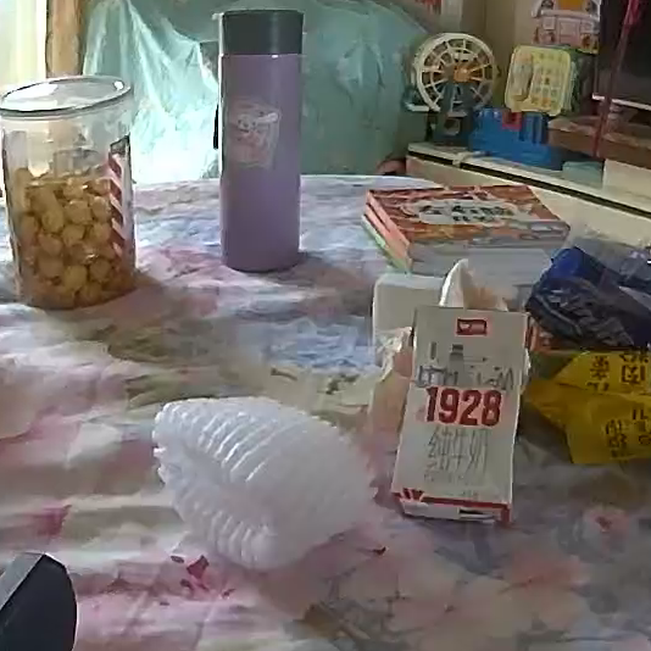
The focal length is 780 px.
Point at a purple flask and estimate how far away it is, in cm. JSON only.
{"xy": [256, 38], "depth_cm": 49.8}
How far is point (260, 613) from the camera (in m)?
0.251
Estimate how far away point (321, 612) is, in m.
0.254
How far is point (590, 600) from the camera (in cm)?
26.4
